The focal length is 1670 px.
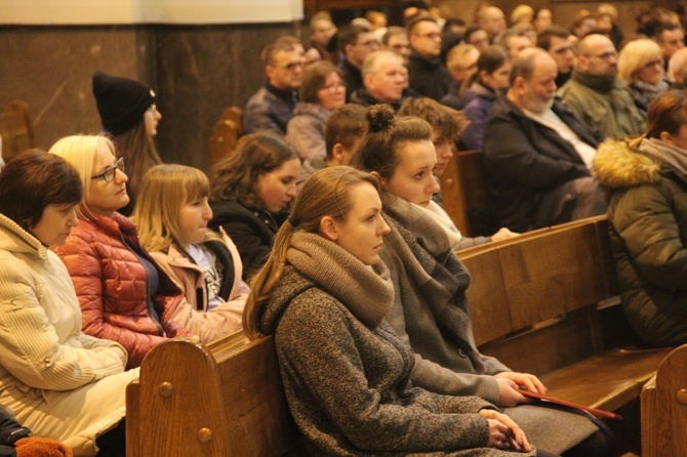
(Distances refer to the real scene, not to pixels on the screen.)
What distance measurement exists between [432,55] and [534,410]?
9659 millimetres

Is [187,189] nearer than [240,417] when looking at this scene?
No

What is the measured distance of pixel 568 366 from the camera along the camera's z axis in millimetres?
7067

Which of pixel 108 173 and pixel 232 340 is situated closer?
pixel 232 340

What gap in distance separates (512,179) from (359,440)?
5743 millimetres

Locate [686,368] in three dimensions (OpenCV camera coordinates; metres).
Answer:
(0.96, 0.39, 4.69)

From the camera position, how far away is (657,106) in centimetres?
723

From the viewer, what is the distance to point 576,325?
7.25m

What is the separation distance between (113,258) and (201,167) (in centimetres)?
876

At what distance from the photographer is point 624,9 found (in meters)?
26.0

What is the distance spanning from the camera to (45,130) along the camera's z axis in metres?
13.5

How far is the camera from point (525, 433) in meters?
5.06

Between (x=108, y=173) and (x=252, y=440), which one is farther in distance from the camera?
(x=108, y=173)

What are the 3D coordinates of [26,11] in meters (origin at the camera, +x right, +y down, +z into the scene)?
(-2.50, -1.71, 13.16)

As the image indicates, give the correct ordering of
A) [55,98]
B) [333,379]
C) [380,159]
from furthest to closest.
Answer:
[55,98] → [380,159] → [333,379]

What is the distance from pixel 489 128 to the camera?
9.99 meters

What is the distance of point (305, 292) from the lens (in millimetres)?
4341

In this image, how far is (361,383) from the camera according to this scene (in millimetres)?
4212

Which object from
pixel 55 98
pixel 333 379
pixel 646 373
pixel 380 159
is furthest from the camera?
pixel 55 98

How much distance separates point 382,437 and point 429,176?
1.44 metres

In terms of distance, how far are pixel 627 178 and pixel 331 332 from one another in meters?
3.06

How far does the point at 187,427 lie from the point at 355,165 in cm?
166

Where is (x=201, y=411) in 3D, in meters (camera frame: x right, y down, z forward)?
(-0.35, 0.45, 4.07)
